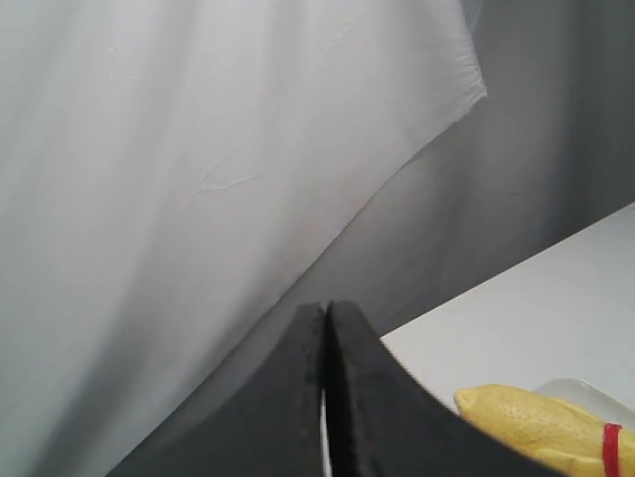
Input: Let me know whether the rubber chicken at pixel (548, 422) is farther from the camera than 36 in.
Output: No
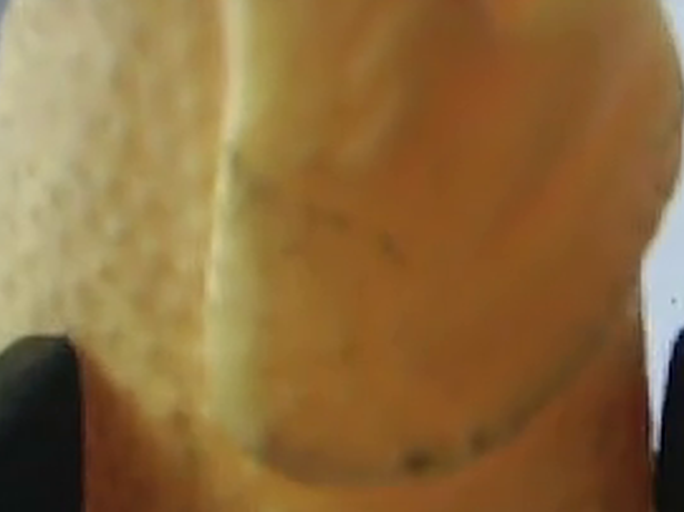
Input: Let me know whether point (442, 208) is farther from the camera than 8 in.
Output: No
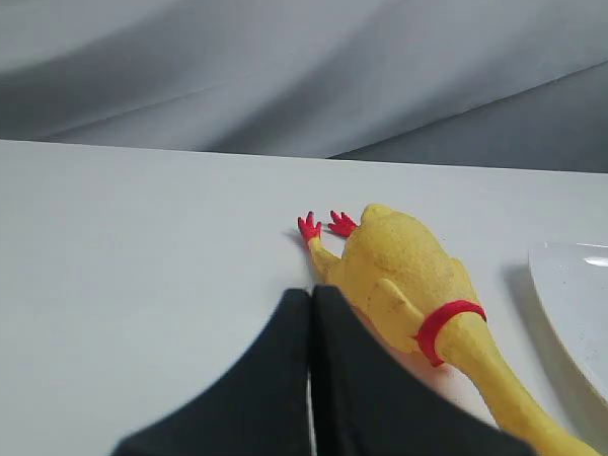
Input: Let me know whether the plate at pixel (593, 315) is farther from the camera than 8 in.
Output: Yes
